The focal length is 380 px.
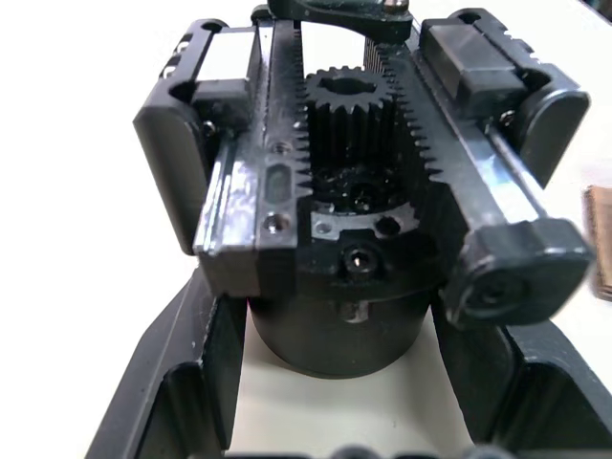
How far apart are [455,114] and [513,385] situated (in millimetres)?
44

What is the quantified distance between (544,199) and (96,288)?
0.108 metres

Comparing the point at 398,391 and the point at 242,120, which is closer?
the point at 242,120

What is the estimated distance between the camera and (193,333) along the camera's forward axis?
0.062 metres

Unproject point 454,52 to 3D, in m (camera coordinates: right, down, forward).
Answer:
(0.024, -0.029, 0.061)

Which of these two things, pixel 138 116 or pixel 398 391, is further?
pixel 398 391

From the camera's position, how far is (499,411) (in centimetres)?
6.4

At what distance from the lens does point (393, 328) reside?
0.076m

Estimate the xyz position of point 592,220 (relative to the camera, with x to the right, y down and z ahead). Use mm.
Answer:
(96, -3, 125)

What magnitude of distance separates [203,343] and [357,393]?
0.044 m

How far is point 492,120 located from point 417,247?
0.076 feet

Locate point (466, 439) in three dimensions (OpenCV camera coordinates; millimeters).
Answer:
(35, 46, 81)

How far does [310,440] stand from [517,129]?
0.073m

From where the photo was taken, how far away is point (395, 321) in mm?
74

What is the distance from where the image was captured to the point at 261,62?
2.62 inches

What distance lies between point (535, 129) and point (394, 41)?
1.21 inches

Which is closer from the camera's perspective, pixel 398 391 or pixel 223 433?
pixel 223 433

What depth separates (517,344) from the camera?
0.194ft

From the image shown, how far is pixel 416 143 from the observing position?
5.5cm

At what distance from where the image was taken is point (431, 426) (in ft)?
0.271

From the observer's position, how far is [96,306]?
10.1 centimetres
